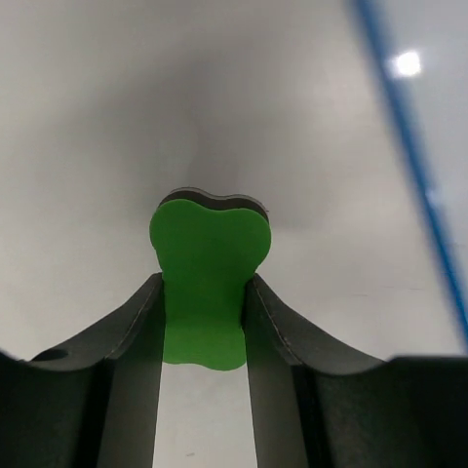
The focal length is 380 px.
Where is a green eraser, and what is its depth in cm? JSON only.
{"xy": [209, 256], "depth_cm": 14.0}
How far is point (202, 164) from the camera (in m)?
0.17
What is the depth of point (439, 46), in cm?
14.1
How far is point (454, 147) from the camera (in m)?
0.15
